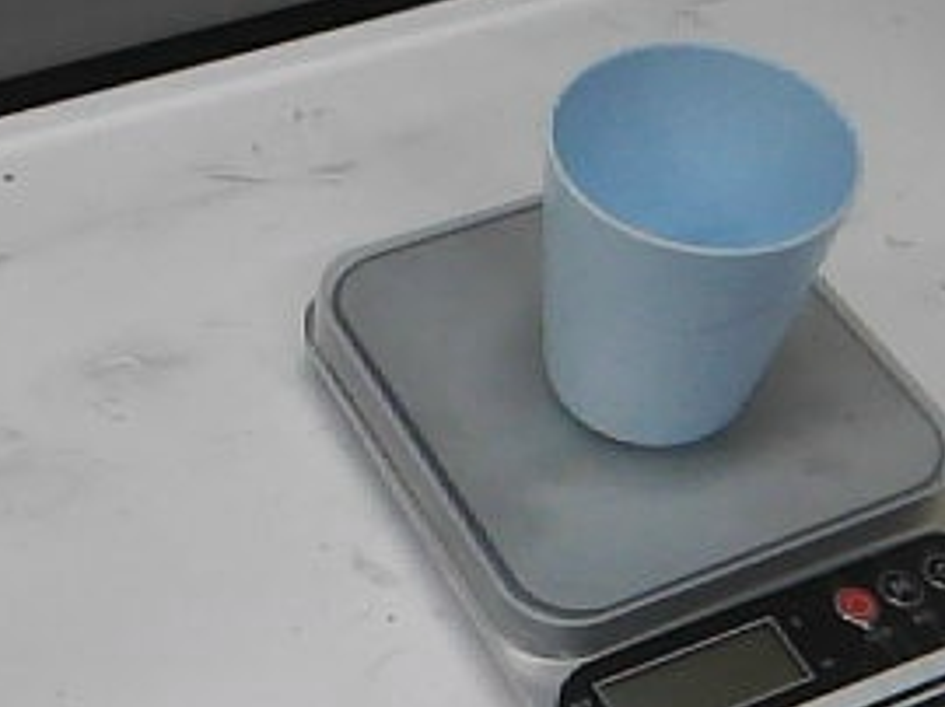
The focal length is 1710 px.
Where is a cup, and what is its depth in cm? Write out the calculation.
Pixel: (698, 162)
Edge pixels: (580, 419), (748, 57)
Size in the image = sqrt((748 - 580)^2 + (419 - 57)^2) = 399 px
True size ≈ 9.9 cm
Distance = focal length * true size / size in the image = 1710 * 9.9 / 399 = 42.4 cm
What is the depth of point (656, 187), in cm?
45.7
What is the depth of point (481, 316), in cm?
48.7
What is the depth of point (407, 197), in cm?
57.5
